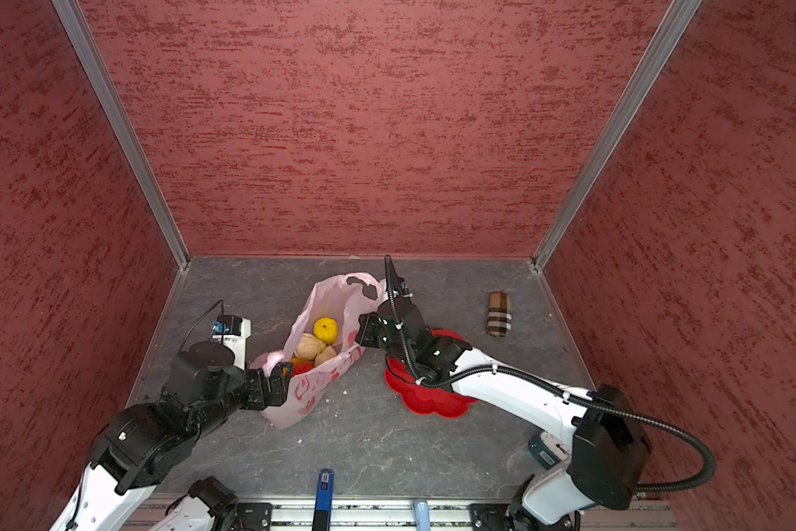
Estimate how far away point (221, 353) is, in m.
0.479
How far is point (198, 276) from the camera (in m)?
1.196
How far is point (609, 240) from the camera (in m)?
0.963
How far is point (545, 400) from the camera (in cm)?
48.4
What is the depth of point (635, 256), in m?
0.878
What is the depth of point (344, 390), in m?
0.941
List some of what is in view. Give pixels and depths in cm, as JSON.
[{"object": "plaid fabric pouch", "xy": [500, 316], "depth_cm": 104.6}, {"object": "blue black handled tool", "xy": [327, 477], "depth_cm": 78.1}]
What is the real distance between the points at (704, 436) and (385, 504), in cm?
62.1
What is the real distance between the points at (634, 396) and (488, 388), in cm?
58.6
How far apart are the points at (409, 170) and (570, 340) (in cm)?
69.1
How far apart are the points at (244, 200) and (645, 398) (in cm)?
112.4
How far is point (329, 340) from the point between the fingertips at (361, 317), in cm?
19.1
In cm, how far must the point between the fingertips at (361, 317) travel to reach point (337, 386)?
22.4
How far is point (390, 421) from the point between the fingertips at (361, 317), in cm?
27.2
